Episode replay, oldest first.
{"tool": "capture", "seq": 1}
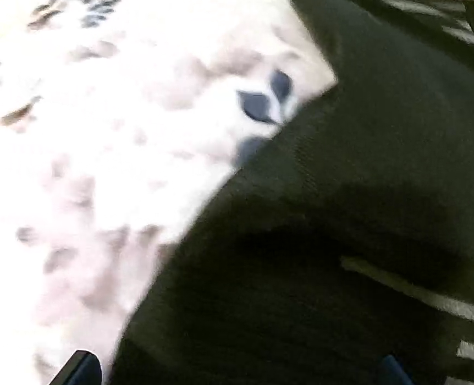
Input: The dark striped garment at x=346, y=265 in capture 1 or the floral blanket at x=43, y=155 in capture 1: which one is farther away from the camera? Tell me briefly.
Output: The floral blanket is further away.
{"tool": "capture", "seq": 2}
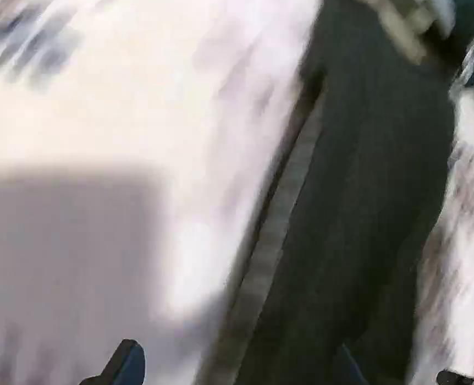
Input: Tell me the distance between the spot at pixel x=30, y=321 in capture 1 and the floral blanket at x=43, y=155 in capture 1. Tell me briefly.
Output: 4.2 inches or so.
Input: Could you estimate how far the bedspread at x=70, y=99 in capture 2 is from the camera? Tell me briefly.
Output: 6.9 inches or so.
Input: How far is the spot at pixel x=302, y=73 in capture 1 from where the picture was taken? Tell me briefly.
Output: It's about 8.1 inches away.
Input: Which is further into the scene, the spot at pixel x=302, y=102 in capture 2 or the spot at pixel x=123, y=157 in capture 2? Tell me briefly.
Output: The spot at pixel x=302, y=102 in capture 2, I'd say.
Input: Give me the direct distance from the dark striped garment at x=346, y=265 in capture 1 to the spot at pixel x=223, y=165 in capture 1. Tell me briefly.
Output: That's roughly 3.3 inches.
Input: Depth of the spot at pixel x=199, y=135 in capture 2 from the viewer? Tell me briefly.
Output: The camera is 8.7 inches from the spot at pixel x=199, y=135 in capture 2.
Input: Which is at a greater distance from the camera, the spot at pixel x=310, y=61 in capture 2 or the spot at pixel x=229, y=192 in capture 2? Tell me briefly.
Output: It's the spot at pixel x=310, y=61 in capture 2.
